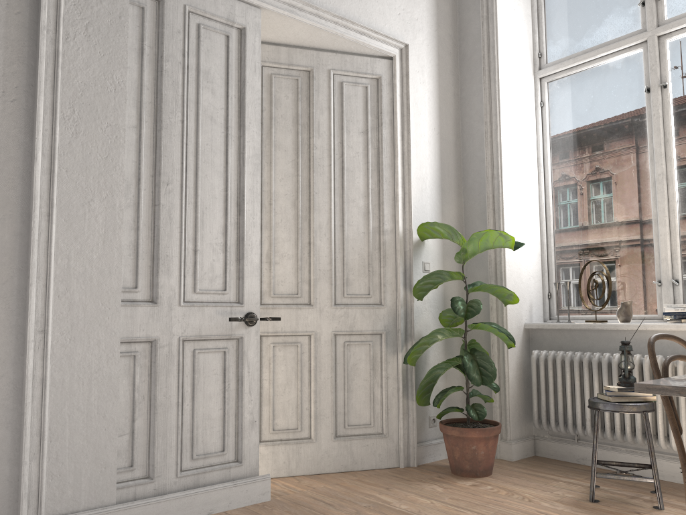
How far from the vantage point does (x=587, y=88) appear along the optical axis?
437 cm

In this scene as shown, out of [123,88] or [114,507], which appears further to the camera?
[123,88]

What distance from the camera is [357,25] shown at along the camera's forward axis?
155 inches

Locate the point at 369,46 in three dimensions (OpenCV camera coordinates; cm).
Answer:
(18, -147, 404)

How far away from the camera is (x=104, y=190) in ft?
9.30

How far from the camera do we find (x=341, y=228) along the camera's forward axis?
399 centimetres

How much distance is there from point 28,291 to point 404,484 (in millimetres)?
2312

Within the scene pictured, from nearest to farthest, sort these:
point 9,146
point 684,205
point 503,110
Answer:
point 9,146, point 684,205, point 503,110

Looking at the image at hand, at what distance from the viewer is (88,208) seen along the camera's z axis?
278cm

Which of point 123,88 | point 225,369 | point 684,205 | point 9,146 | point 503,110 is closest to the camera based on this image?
point 9,146

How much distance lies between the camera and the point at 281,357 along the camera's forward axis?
380 centimetres

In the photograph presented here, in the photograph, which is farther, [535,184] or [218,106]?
[535,184]

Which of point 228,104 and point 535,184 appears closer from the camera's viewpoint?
point 228,104

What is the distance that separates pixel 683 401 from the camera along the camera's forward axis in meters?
3.37

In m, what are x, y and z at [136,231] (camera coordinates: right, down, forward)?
(-1.03, -0.15, 2.96)

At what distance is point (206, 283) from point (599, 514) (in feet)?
7.63

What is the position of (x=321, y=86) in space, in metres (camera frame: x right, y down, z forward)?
(-0.15, -1.19, 4.02)

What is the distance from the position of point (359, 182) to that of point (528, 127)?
149 centimetres

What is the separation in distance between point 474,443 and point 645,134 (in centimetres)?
236

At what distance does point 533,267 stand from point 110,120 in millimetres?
3085

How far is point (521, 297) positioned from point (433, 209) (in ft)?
2.96

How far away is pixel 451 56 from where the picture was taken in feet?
15.1

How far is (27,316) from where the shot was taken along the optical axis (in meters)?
2.54
